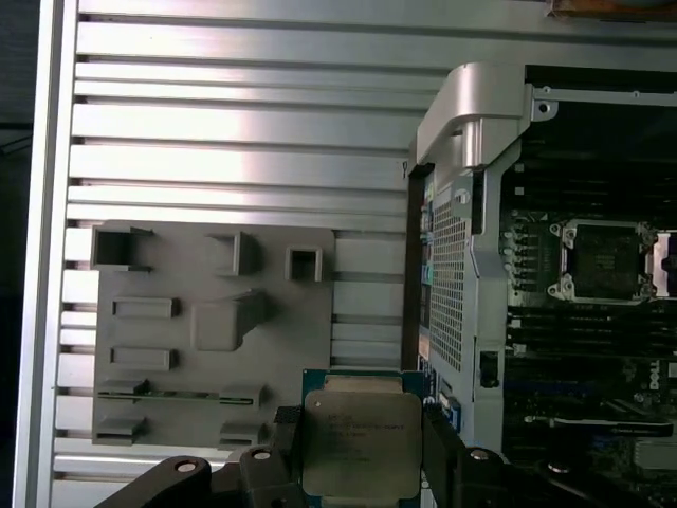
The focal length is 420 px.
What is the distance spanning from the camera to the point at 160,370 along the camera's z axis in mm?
376

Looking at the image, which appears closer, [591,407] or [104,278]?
[591,407]

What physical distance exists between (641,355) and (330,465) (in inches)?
14.04

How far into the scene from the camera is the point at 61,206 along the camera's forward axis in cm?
39.8

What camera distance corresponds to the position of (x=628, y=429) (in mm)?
302

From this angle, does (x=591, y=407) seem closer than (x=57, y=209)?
Yes

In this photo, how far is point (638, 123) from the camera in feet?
0.853

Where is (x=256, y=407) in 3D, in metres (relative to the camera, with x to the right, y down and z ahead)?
(-0.069, 0.130, 0.363)

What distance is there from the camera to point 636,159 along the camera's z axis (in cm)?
37.2

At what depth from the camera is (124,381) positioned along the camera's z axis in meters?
0.382

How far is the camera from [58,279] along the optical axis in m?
0.396

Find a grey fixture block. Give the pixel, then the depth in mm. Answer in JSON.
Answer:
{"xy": [202, 319], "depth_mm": 250}

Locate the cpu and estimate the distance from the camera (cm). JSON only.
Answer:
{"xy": [360, 446], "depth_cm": 14.9}

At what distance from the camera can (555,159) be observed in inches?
14.75

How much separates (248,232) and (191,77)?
6.31 inches

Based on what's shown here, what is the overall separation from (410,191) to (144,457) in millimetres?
352

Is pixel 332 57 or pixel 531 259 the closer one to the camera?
pixel 531 259

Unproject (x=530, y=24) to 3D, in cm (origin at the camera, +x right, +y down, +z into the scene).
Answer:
(18.9, -22.7, 40.4)

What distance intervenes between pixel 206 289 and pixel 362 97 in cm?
23.3
